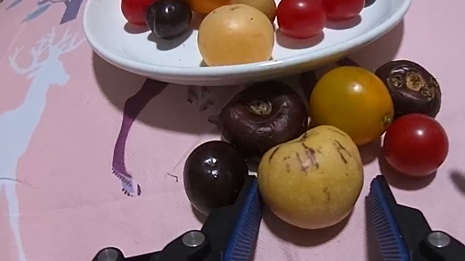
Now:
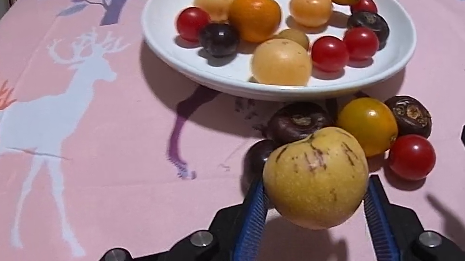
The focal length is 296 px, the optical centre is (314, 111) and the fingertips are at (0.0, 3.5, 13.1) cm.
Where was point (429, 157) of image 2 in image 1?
[439, 144]
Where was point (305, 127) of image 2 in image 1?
[264, 117]
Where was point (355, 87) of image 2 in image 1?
[336, 53]
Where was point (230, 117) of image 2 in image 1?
[182, 110]
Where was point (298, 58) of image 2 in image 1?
[251, 25]
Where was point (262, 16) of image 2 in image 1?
out of view
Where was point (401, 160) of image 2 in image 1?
[400, 151]
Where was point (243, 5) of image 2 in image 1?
out of view
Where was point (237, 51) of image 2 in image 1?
[190, 27]
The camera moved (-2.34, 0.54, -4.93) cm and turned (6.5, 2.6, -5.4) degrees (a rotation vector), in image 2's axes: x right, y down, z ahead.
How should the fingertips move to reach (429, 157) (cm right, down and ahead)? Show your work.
Match in image 1: (439, 144)
Lens distortion: small
Corrected for the turn = (439, 144) rotated by (-6.5, -2.6, 5.4) degrees = (421, 189)
Parallax in y = 189 − 157 = 32 px
Pixels from centre = 189 − 111 = 78 px
Depth = (focal length × move down − pixels from centre × move ahead) / parallax = (296 × 0.54 − 78 × (-4.93)) / 32 = (159.84 − (-384.54)) / 32 = 544.38 / 32 = 17.0 cm
Right of the camera ≈ 7.0 cm
Down from the camera ≈ 2.9 cm
Offset = (right, down, depth) − fingertips = (7.0, 2.9, 17.0) − (0.0, 3.5, 13.1) = (7.0, -0.6, 3.9) cm
If I closed now, would that point be between the fingertips? no
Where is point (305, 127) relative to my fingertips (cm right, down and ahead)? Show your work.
Match in image 1: (264, 117)
Lens distortion: small
Corrected for the turn = (264, 117) rotated by (-6.5, -2.6, 5.4) degrees = (248, 145)
Parallax in x = 248 − 305 = -57 px
Pixels from centre = 248 − 314 = -66 px
Depth = (focal length × move right − pixels from centre × move ahead) / parallax = (296 × (-2.34) − (-66) × (-4.93)) / (-57) = (-692.64 − 325.38) / (-57) = -1018.02 / (-57) = 17.9 cm
Right of the camera = (x − centre x) × depth / focal length = (305 − 314) × 17.9 / 296 = -0.5 cm
Down from the camera = (y − centre y) × depth / focal length = (127 − 111) × 17.9 / 296 = 1.0 cm
Offset = (right, down, depth) − fingertips = (-0.5, 1.0, 17.9) − (0.0, 3.5, 13.1) = (-0.5, -2.5, 4.8) cm
If I closed now, would that point be between the fingertips? no
